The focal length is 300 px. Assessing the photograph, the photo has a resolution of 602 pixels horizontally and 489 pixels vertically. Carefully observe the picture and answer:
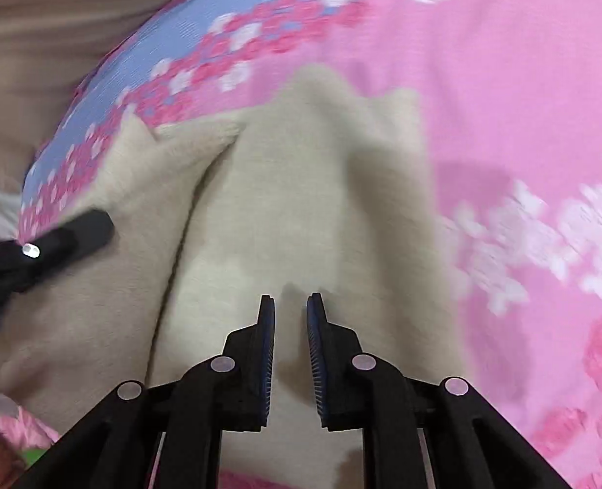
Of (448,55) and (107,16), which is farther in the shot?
(107,16)

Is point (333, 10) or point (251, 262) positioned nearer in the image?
point (251, 262)

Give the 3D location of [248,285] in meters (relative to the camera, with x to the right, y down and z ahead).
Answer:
(-0.031, 0.024, 0.175)

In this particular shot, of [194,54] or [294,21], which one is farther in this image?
[194,54]

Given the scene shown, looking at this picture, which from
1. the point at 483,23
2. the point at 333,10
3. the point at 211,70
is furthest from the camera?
the point at 211,70

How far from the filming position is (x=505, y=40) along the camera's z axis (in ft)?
0.453

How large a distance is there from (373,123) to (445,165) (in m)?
0.048

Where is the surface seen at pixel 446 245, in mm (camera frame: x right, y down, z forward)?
(77, 1, 146)

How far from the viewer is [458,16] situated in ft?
0.511

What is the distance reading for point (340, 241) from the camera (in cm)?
15.7

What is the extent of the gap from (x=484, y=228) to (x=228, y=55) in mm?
276

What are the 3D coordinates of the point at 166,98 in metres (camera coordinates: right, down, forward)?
(-0.151, -0.164, 0.289)

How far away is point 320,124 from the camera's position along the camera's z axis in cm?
17.6

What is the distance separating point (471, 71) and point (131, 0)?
0.575 metres

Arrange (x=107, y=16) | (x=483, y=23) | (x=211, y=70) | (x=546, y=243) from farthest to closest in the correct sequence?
(x=107, y=16) > (x=211, y=70) > (x=483, y=23) > (x=546, y=243)

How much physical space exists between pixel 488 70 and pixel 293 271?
18.0cm

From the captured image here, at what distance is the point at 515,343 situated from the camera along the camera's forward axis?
0.121 metres

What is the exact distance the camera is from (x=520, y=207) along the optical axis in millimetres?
130

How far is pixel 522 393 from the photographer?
0.113 meters

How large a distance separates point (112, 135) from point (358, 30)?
342 millimetres

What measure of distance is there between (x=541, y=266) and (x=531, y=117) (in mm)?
88

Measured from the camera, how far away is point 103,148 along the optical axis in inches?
13.70

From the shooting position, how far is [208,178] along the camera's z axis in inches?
7.98
